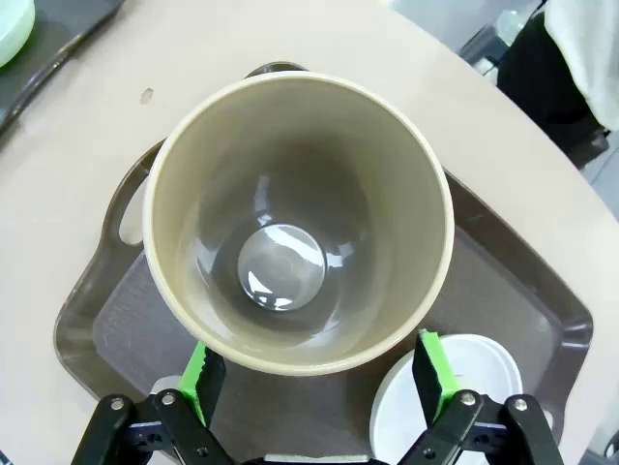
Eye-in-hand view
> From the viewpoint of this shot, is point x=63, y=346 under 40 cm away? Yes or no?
yes
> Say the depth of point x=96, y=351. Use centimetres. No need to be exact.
~22 cm
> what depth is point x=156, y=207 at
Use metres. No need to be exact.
~0.08 m
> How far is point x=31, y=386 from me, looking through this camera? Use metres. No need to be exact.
~0.21 m
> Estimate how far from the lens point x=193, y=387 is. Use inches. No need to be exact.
~4 in
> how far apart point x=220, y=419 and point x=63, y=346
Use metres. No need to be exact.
~0.13 m
